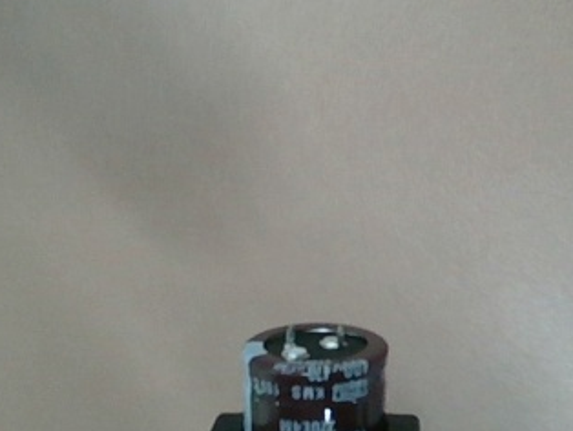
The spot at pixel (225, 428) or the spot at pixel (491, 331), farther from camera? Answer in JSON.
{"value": "spot at pixel (491, 331)"}
